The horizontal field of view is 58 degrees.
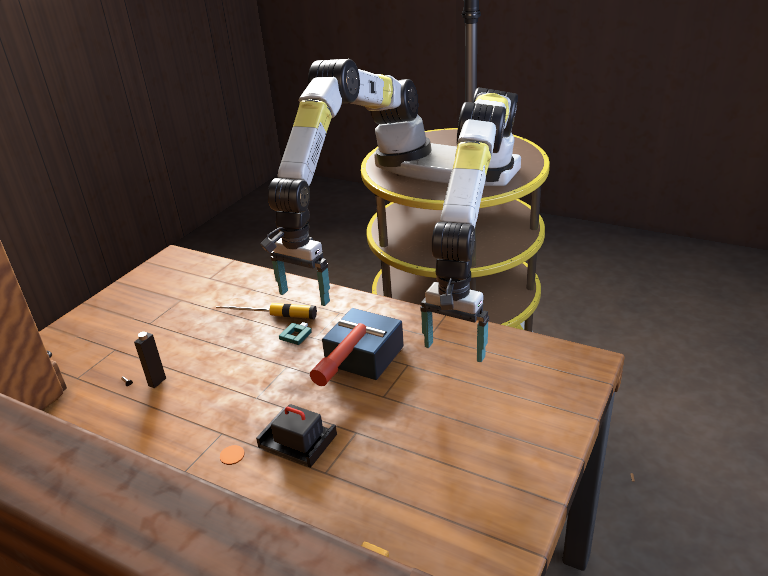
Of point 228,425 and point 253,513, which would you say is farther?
point 228,425

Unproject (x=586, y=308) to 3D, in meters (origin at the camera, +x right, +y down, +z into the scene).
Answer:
(0.871, 0.088, 2.985)

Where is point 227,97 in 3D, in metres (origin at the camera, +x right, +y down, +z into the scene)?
(-0.873, -1.062, 3.868)

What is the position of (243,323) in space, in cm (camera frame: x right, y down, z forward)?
(-36.4, 9.2, 179.8)

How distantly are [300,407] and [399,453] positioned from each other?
22.3 cm

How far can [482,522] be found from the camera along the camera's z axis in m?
1.23

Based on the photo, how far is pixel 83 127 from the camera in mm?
3084

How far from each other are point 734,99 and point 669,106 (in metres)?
0.27

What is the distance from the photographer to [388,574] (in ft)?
2.28

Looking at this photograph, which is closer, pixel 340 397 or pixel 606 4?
pixel 340 397

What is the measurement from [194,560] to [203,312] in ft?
3.89

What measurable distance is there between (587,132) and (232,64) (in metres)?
1.95

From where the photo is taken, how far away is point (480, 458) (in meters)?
1.36

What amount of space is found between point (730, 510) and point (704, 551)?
0.614 ft

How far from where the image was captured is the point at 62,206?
307.3cm

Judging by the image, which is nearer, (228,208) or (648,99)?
(648,99)

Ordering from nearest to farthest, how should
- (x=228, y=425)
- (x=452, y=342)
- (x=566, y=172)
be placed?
(x=228, y=425)
(x=452, y=342)
(x=566, y=172)

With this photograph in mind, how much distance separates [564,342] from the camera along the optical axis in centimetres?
164.6

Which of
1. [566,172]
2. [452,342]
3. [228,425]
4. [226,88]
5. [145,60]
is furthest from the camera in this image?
[226,88]

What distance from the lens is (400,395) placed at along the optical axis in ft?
5.01

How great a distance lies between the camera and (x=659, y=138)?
325.9 cm

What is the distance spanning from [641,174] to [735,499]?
69.40 inches

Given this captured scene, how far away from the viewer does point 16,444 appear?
34.92 inches
